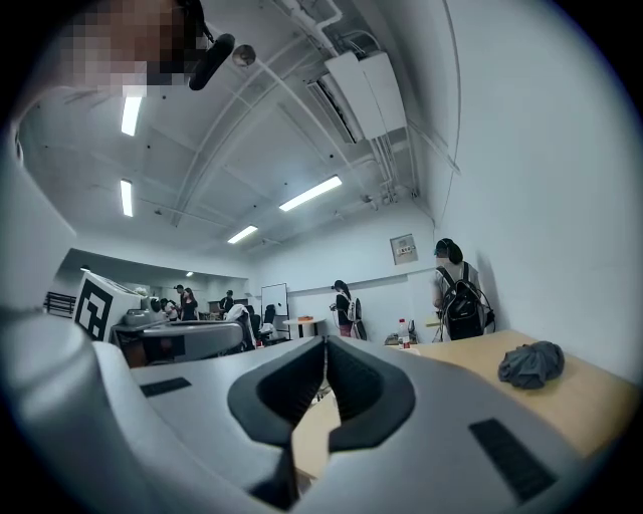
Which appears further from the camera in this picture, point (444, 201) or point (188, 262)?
point (188, 262)

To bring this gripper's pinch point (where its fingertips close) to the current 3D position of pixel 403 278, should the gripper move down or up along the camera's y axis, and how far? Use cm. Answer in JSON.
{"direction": "down", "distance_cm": 33.5}

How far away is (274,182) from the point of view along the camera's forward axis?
9.373 feet

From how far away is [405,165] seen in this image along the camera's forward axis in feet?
7.537

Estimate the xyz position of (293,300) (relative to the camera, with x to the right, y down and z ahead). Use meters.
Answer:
(-0.875, 1.214, 4.327)

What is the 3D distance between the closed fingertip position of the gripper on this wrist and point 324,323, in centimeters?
393.9

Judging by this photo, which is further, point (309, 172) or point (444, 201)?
point (309, 172)

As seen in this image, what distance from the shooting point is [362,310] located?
10.555 ft

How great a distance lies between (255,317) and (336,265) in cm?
218.7

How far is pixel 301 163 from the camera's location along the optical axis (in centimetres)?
248.5

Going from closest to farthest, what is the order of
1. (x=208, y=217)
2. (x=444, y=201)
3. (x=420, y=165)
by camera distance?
(x=444, y=201)
(x=420, y=165)
(x=208, y=217)

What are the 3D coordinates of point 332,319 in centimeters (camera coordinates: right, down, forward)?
(20.6, 149.6, 360.9)

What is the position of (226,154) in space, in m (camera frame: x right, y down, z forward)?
(-1.587, -1.724, 1.942)

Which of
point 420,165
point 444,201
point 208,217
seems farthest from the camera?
point 208,217

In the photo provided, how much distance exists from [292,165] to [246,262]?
407.5cm

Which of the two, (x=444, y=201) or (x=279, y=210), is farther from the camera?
(x=279, y=210)

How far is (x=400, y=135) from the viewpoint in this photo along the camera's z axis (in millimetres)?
1754

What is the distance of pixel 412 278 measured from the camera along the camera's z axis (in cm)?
273.2

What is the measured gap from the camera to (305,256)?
13.899 feet

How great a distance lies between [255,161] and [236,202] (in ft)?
4.422

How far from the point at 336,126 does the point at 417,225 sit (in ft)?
7.819

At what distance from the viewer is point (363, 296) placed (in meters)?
3.269

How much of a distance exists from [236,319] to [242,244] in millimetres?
4084

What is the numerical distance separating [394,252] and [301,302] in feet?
9.026

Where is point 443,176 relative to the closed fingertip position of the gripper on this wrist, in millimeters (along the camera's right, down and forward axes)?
(1424, -1039, 1284)

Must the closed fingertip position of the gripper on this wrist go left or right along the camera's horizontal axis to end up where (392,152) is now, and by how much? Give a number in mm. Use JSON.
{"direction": "right", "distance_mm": 1091}

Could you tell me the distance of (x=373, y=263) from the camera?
10.531 ft
